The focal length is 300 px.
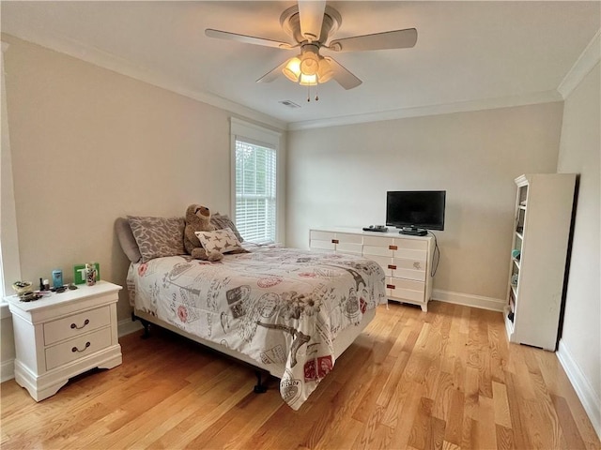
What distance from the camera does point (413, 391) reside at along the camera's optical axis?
2000 millimetres

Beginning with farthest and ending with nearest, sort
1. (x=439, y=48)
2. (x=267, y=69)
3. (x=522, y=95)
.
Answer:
(x=522, y=95) → (x=267, y=69) → (x=439, y=48)

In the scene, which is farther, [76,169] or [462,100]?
[462,100]

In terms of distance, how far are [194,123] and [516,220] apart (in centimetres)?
367

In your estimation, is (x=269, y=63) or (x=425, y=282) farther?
(x=425, y=282)

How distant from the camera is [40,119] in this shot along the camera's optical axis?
2.14 metres

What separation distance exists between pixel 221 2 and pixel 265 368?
2.20 meters

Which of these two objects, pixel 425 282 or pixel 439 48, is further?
pixel 425 282

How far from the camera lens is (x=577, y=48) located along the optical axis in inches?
84.3

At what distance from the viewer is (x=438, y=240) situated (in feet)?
12.2

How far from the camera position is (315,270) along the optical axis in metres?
2.19

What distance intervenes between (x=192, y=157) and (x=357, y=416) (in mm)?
2855

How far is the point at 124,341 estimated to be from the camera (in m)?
2.60

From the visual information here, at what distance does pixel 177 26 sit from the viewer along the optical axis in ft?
6.54

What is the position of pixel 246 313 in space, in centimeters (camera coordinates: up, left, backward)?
(-55, 33, -185)

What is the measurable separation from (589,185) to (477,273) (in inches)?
61.9

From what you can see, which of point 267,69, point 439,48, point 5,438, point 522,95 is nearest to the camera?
point 5,438

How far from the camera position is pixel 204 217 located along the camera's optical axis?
9.54 ft

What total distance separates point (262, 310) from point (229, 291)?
0.98ft

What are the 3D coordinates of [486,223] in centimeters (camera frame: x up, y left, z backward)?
(2, -215, -344)

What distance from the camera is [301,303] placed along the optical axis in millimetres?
1697

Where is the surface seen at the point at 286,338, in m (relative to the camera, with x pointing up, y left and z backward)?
(-0.65, 0.08, -1.69)

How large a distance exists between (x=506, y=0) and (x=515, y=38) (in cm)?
51
